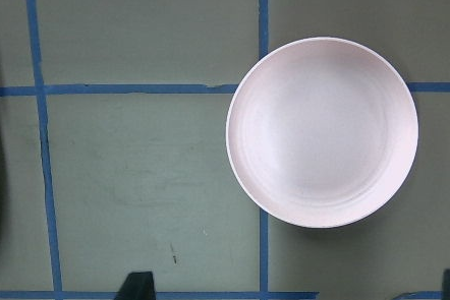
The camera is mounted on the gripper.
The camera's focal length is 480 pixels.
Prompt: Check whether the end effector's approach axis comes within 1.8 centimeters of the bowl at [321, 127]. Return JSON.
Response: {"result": false}

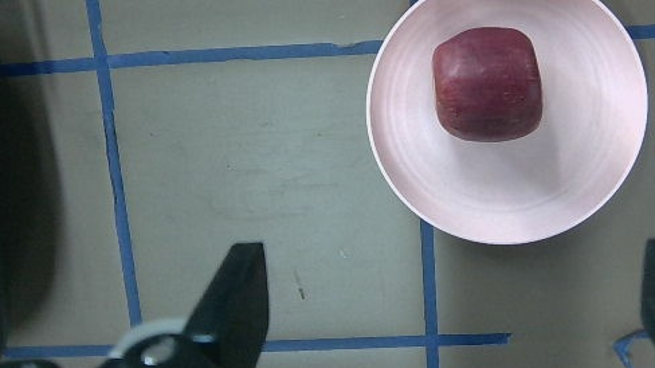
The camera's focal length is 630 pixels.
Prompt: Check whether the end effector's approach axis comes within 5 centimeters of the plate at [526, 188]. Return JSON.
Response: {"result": false}

